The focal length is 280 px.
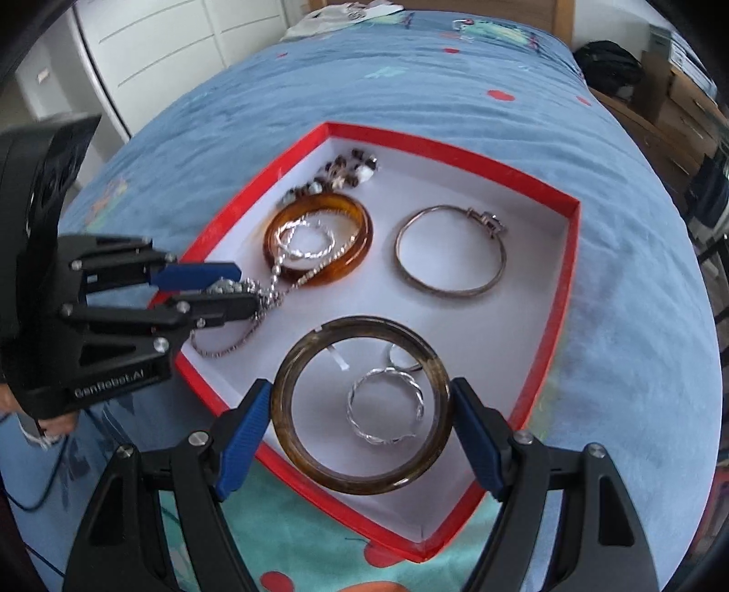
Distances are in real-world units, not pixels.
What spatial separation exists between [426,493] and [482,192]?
184 millimetres

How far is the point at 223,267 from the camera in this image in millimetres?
157

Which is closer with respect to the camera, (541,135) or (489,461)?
(489,461)

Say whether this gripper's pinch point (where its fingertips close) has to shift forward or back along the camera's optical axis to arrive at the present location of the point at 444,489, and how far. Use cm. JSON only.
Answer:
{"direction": "back", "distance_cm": 2.3}

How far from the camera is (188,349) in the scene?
0.522 feet

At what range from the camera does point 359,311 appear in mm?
156

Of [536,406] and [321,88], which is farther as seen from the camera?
[321,88]

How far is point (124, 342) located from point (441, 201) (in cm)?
20.2

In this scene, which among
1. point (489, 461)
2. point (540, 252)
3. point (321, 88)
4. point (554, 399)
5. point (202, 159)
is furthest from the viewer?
point (321, 88)

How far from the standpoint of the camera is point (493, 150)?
8.20 inches

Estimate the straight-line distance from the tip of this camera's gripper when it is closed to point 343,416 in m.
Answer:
0.021

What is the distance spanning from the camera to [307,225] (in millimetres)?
189

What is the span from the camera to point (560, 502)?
0.083m

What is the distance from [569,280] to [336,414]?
13.3cm

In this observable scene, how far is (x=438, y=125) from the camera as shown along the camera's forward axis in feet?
0.781

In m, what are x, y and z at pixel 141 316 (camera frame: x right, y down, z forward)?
(-0.095, 0.004, 0.094)

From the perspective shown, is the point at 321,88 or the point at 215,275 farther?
the point at 321,88

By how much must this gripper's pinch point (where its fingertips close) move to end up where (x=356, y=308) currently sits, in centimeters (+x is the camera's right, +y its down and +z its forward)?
(-0.3, -3.6, 2.8)

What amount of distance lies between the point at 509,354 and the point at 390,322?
6.7 cm

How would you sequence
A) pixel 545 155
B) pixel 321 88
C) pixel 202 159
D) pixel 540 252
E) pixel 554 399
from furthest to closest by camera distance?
1. pixel 321 88
2. pixel 202 159
3. pixel 545 155
4. pixel 540 252
5. pixel 554 399

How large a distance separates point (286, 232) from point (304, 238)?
14mm

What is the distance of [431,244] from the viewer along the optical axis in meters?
0.168

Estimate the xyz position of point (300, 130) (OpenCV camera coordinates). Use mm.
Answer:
(-65, -188, 252)

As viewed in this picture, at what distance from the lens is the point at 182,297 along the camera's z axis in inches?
4.63

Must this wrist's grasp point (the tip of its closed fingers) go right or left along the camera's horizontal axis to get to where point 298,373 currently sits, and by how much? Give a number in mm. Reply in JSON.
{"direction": "left", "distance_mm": 28}

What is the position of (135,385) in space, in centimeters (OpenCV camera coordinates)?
(-8.6, 3.0, 7.9)

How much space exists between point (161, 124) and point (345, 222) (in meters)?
0.688
